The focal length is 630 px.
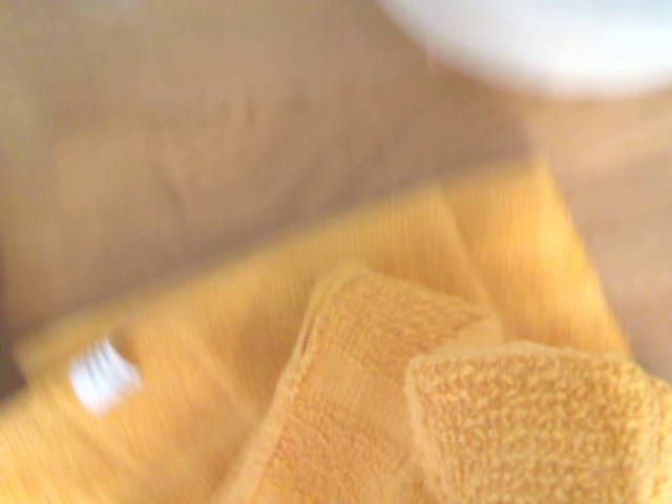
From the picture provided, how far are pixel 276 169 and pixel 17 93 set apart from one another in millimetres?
110

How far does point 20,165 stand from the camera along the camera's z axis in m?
0.254

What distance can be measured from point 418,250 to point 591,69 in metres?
0.095

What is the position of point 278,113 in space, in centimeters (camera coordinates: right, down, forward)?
(-2.6, -5.5, 24.6)

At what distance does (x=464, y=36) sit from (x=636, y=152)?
7.8 cm

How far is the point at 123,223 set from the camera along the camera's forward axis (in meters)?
0.250

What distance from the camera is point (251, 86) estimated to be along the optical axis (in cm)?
24.7

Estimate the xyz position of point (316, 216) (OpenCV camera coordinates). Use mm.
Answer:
(-11, -15, 245)

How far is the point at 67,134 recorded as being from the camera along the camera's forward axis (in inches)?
9.97

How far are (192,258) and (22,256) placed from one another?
0.225ft

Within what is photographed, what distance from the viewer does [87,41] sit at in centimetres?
25.4

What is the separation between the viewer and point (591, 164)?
237 millimetres

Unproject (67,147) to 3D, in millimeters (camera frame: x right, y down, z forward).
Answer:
(-110, -43, 253)

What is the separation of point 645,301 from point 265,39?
17.5 cm

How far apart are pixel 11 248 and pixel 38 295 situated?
0.072ft

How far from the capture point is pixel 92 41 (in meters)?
0.254

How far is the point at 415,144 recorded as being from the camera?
24.3cm

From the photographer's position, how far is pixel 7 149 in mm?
255
